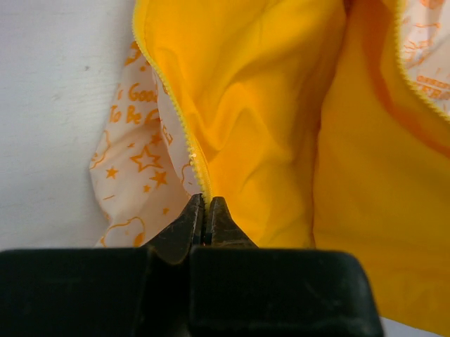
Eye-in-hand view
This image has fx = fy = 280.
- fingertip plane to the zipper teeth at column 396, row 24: 3.9 inches.
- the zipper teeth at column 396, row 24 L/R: Right.
